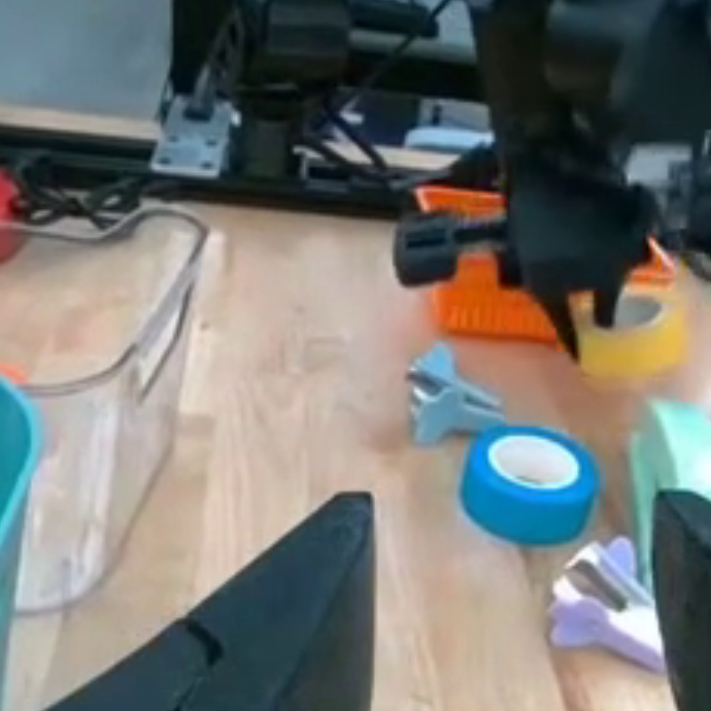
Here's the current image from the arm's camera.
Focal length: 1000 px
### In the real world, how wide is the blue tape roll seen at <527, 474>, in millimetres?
62

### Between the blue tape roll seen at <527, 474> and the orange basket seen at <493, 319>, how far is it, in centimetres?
18

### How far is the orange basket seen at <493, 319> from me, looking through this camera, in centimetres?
62

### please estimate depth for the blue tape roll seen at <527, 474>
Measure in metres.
0.46

